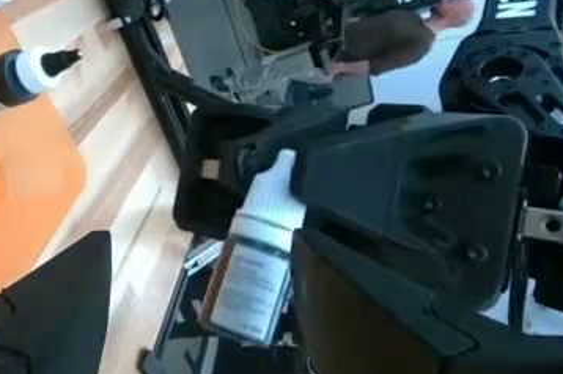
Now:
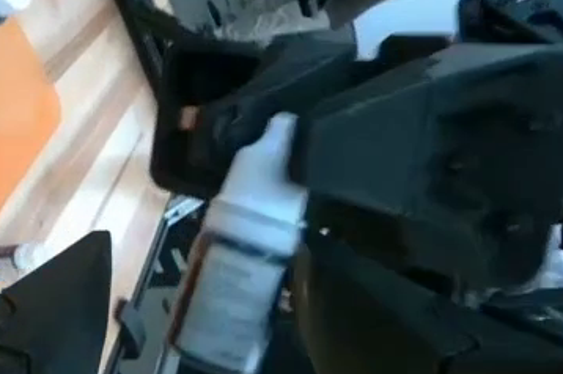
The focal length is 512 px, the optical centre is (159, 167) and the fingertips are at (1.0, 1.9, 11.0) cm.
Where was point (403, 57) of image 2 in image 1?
[385, 118]
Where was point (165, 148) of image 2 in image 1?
[188, 196]
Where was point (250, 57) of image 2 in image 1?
[263, 118]
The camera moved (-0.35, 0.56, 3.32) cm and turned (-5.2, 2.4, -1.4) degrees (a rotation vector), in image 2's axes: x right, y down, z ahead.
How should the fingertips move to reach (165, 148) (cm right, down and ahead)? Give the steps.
In image 1: (188, 196)
Lens distortion: small
With the camera's turn undone = (188, 196) rotated by (5.2, -2.4, 1.4) degrees = (166, 150)
Parallax in y = 150 − 148 = 2 px, too small to triangulate
Estimated depth ≈ 21.2 cm
Right of the camera = (x − centre x) × depth / focal length = (165 − 159) × 21.2 / 512 = 0.2 cm
Down from the camera = (y − centre y) × depth / focal length = (148 − 167) × 21.2 / 512 = -0.8 cm
Offset = (right, down, depth) − fingertips = (0.2, -0.8, 21.2) − (1.0, 1.9, 11.0) = (-0.8, -2.7, 10.2) cm
Is that point where the fingertips would close? no
